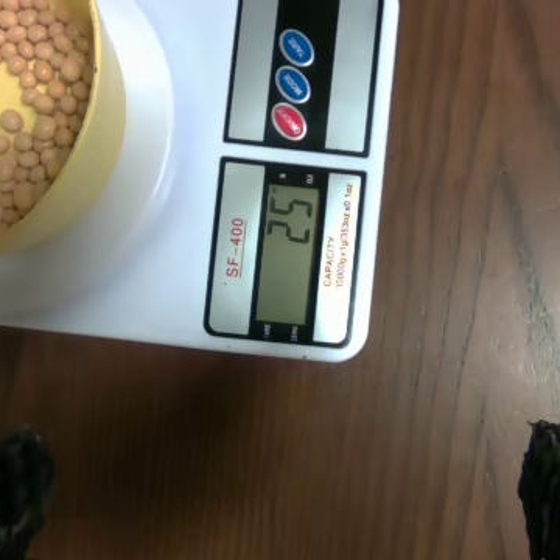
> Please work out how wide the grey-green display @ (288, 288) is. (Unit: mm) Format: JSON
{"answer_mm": 20}
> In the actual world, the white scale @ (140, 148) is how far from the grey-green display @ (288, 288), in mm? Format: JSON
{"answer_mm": 75}
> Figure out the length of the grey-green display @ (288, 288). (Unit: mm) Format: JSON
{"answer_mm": 54}
